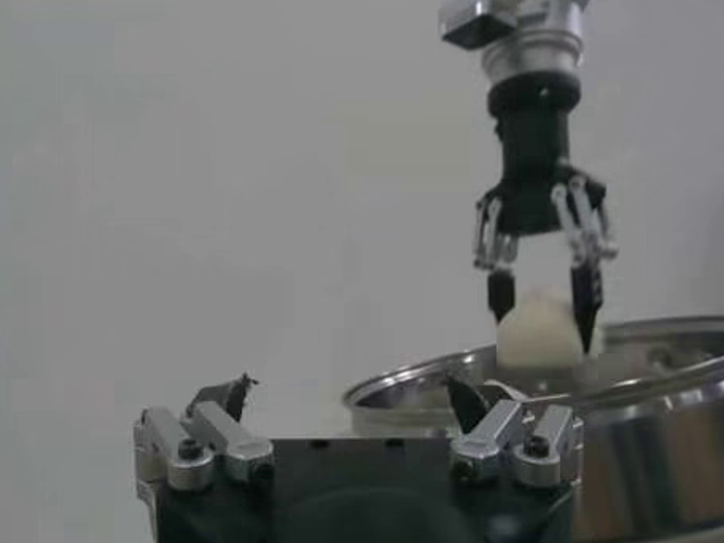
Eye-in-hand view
The spot at pixel <45, 59> sits 643mm from the camera.
Between the spot at pixel <45, 59> and the spot at pixel <13, 183>, the distance is 168mm.
The scene depth at the spot at pixel <432, 333> is 729mm.
From the viewpoint of this photo, the spot at pixel <341, 253> is 711mm away.
In the comparison between the spot at pixel <557, 91> and the spot at pixel <474, 281>, the closer to the camera is the spot at pixel <557, 91>.
The distance from the spot at pixel <557, 91> to the spot at pixel <341, 253> is 383mm.
From the lens, the spot at pixel <113, 317> is about 649mm away.
